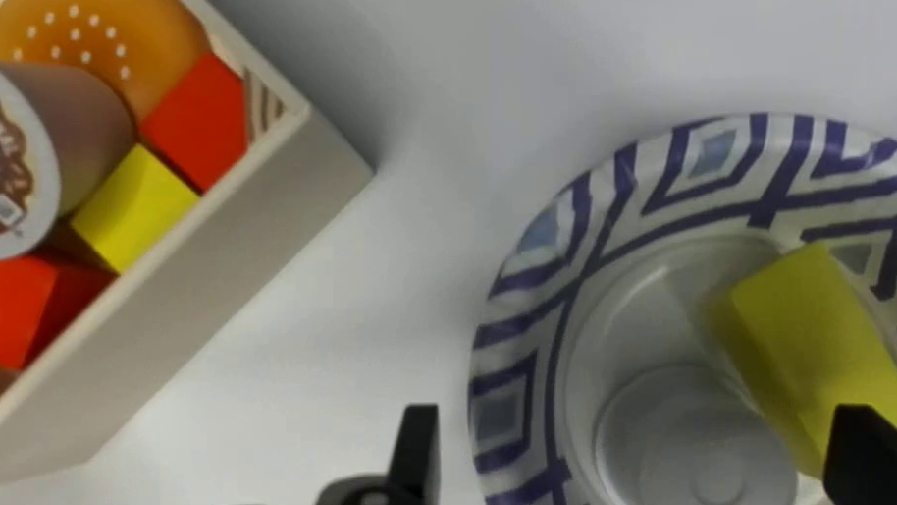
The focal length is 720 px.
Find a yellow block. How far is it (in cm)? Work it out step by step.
Position in the image: (138, 205)
Edge pixels: (94, 251), (169, 171)
Size in the image = √((169 - 94)² + (251 - 171)²) = 110 px
True size ≈ 2.9 cm
Depth = focal length · true size / size in the image = 720 · 2.9 / 110 = 19.0 cm
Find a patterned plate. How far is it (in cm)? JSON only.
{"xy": [792, 178], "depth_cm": 18.6}
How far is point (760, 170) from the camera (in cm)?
18.5
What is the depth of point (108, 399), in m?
0.197
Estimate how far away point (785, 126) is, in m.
0.178
